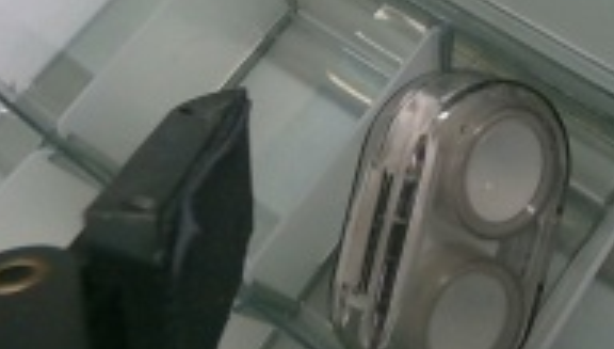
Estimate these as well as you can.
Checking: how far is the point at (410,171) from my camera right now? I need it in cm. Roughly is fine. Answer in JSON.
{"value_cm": 12}

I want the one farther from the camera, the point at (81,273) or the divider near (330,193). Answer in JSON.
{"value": "divider near (330,193)"}

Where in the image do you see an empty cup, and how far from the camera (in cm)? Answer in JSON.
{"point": null, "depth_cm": null}

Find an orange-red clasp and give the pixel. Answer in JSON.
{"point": null}

